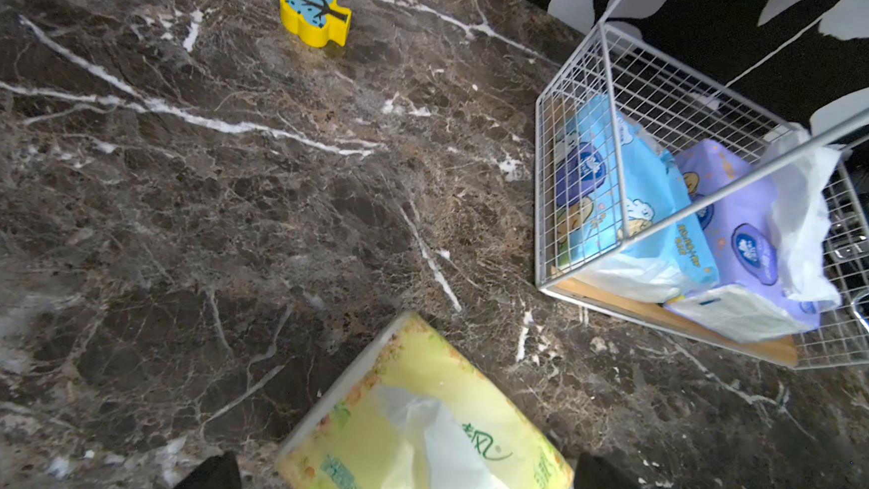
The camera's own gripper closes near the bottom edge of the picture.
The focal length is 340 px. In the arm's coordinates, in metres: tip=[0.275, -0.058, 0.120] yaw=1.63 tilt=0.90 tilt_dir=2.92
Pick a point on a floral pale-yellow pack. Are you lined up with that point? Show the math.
Floral pale-yellow pack: pixel (425, 447)
Going straight down, the gripper lands at: (371, 457)
Gap right in the picture ~ 0.022 m
Gap up in the picture ~ 0.004 m
Picture right, in the arm's axes = (cos(yaw), sin(yaw)) = (cos(1.63), sin(1.63)) = (-0.059, 0.998)
Picture up, in the arm's axes = (-sin(yaw), cos(yaw)) = (-0.998, -0.059)
Move = gap right * picture right + gap up * picture up = 0.022 * (-0.059, 0.998) + 0.004 * (-0.998, -0.059) = (-0.005, 0.022) m
Target = tip + move = (0.275, -0.058) + (-0.005, 0.022) = (0.270, -0.036) m
Distance to move = sqrt((-0.005)**2 + 0.022**2) = 0.023 m
Lined up (within 0.02 m)? 0.023 >= 0.02, so no
